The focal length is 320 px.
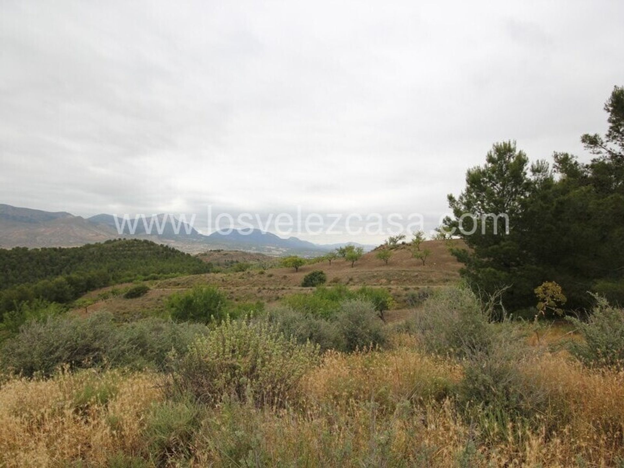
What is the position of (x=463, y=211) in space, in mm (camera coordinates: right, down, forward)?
(8452, -1262, 18062)

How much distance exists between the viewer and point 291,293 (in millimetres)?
40906

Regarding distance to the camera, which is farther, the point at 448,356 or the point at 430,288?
the point at 430,288

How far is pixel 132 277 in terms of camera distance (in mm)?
79375

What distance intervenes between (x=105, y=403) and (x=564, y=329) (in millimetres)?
15512

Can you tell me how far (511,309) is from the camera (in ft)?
54.0

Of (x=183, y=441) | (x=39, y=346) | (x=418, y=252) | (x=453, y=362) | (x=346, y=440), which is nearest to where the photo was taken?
(x=346, y=440)

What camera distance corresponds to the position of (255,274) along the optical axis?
5672 cm

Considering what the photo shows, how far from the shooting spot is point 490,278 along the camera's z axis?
15.5 metres

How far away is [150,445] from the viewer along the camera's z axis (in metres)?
3.36

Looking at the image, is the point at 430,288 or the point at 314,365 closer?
the point at 314,365

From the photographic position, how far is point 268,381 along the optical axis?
167 inches

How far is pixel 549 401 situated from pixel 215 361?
4058 millimetres

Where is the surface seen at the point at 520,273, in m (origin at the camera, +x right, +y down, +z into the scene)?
(10.03, 1.91, 15.55)

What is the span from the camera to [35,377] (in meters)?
5.94

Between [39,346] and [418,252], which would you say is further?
[418,252]

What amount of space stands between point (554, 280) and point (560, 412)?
14529 mm

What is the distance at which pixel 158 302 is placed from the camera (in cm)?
4666

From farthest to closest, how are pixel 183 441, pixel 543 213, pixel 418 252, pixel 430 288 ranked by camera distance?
pixel 418 252, pixel 430 288, pixel 543 213, pixel 183 441

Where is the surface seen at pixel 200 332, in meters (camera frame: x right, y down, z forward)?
(-3.09, 2.74, 8.95)

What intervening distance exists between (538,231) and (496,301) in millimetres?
4042

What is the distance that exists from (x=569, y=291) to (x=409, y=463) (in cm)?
1700

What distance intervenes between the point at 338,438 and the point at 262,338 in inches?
88.4
